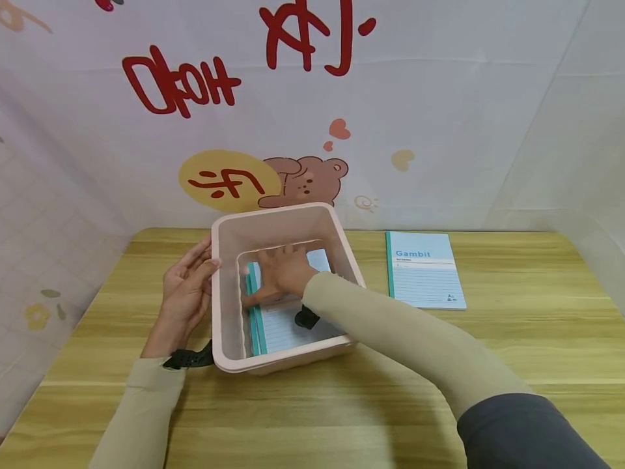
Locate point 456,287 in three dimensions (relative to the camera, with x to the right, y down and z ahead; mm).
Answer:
(291, 119, 587)

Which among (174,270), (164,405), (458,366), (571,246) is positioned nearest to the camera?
(458,366)

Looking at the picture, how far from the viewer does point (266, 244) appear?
1.958ft

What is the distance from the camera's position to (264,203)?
650mm

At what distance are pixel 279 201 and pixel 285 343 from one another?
30.9 cm

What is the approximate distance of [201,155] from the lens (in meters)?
0.545

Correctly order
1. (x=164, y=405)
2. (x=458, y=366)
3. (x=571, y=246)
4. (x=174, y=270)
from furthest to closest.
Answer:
(x=571, y=246), (x=174, y=270), (x=164, y=405), (x=458, y=366)

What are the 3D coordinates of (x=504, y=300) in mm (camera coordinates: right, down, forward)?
(383, 147, 570)

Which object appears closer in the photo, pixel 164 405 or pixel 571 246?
pixel 164 405

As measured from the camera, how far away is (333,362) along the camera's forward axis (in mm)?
505

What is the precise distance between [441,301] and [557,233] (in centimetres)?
39.3

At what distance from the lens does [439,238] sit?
0.675 meters

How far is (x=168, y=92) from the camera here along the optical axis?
0.438m

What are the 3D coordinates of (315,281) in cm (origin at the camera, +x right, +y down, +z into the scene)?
(0.4, 6.9, 40.9)

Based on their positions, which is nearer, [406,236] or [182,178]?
[182,178]

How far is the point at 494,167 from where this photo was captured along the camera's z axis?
554mm

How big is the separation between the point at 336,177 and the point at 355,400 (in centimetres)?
43.0

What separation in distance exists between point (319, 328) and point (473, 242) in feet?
1.376

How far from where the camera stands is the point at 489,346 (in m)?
0.502

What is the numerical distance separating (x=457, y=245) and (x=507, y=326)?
0.689 ft

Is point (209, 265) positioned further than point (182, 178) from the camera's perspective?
No

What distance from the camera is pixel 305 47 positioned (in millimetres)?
396

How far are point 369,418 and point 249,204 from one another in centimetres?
47.2
